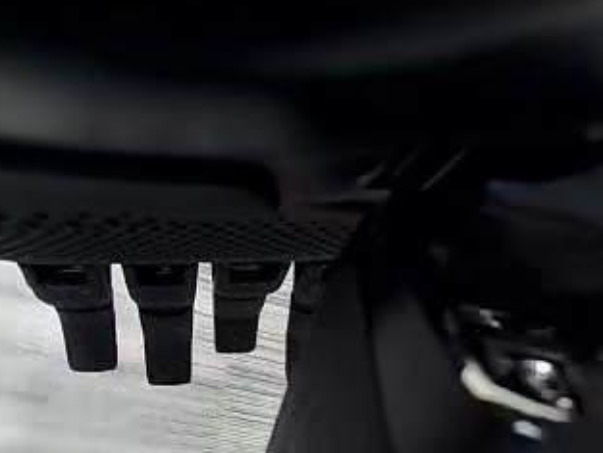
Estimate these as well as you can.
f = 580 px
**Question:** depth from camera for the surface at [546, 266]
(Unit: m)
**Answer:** 0.070 m.

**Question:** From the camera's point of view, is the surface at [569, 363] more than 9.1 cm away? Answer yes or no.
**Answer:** No.

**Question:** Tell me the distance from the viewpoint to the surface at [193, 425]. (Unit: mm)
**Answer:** 575 mm.

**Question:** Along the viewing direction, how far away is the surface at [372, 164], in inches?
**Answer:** 2.7 in.

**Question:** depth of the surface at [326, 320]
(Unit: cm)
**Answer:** 7.8 cm.

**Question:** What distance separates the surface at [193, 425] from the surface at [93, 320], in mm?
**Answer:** 474 mm.

